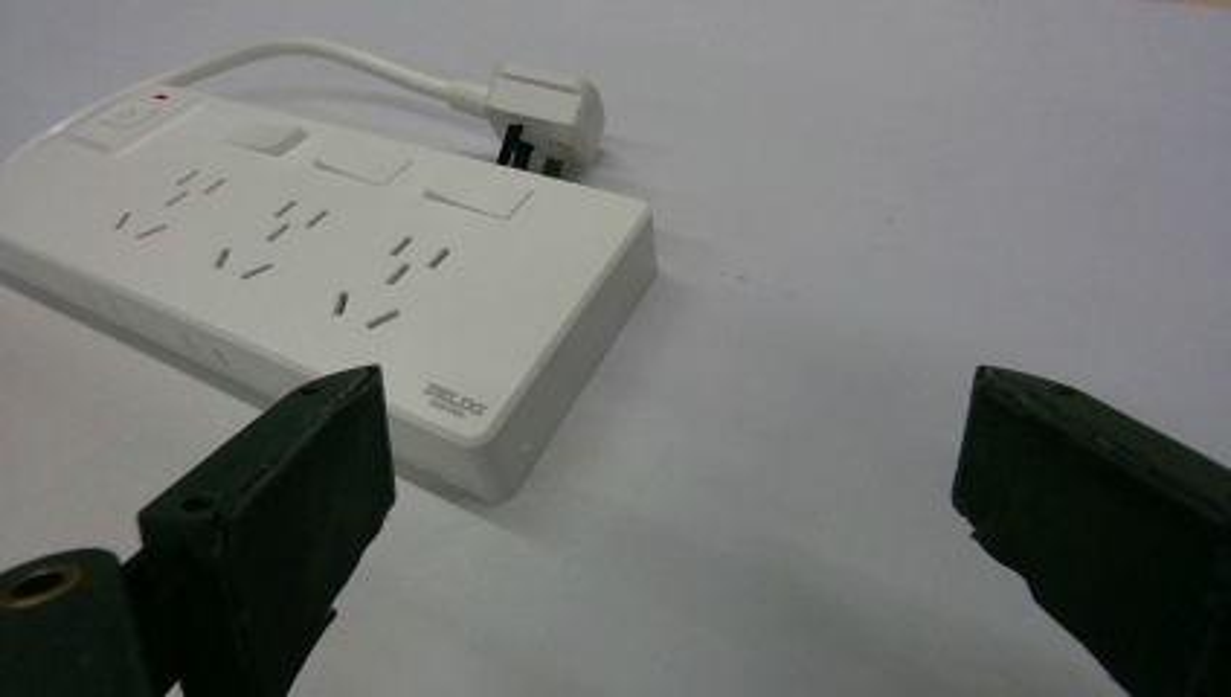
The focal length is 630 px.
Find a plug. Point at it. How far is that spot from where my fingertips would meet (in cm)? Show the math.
Where the fingertips would meet: pixel (664, 384), depth ≈ 11.2 cm
Plug: pixel (541, 106), depth ≈ 19.8 cm
Forward = object depth − fingertip depth = 19.8 − 11.2 = 8.6 cm
Right of the fingertips ≈ -3.2 cm
Down from the fingertips ≈ -8.3 cm
Straight-line distance = √(forward² + right² + down²) = √(8.6² + (-3.2)² + (-8.3)²) = 12.4 cm
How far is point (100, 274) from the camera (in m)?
0.171
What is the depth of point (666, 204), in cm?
21.1
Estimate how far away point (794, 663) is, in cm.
11.9
